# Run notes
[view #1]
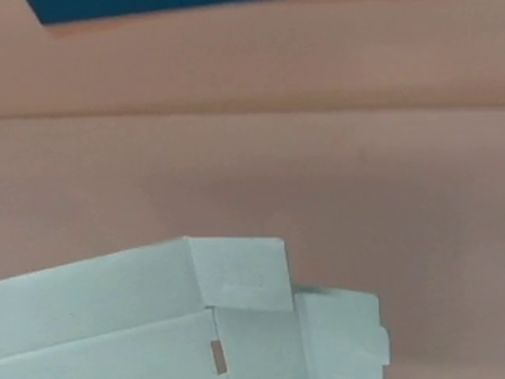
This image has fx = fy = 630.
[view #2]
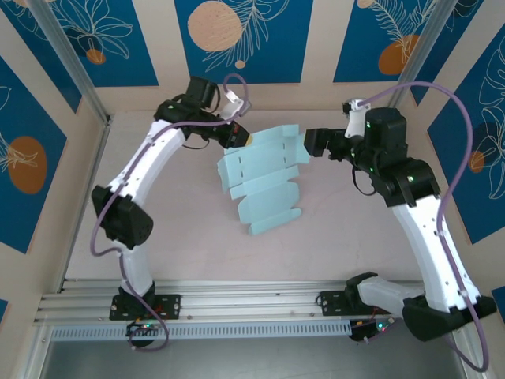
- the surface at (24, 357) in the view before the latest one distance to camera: 27.6 centimeters
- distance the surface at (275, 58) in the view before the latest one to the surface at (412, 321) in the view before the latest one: 29.1 centimeters
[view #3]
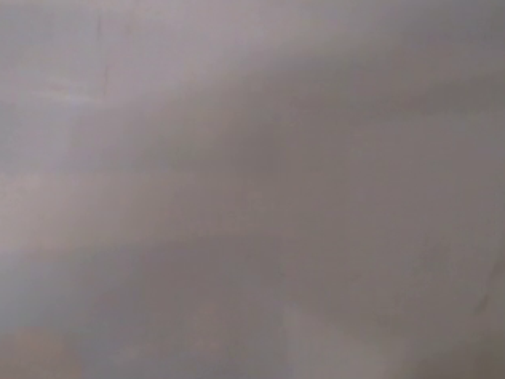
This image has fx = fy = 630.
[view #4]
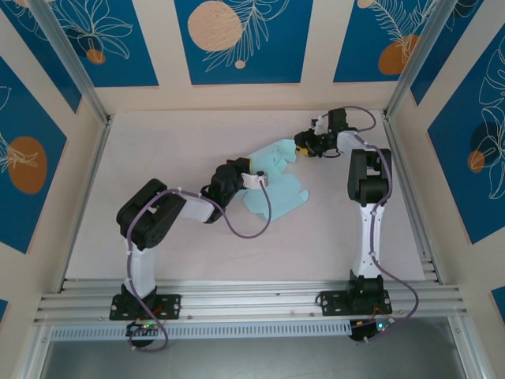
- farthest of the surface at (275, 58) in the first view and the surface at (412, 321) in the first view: the surface at (275, 58) in the first view
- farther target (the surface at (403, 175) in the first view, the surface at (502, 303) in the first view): the surface at (403, 175) in the first view
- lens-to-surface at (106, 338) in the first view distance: 27.8 centimeters
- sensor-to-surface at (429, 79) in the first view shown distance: 61.4 centimeters
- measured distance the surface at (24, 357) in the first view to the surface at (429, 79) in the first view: 46.8 centimeters
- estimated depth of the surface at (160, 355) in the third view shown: 14.2 centimeters
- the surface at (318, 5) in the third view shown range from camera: 10.3 centimeters
